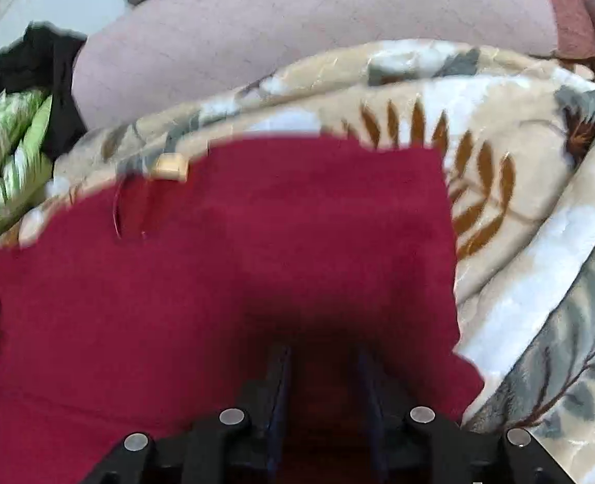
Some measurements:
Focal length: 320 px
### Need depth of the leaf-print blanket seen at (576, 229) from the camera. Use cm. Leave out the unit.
10.6

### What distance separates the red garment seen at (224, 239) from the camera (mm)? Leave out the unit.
174

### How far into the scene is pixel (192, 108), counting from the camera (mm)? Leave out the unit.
321

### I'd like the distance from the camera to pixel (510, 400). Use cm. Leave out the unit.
8.5

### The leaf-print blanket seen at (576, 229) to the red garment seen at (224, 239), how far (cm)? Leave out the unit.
18.1

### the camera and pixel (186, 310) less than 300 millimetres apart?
yes

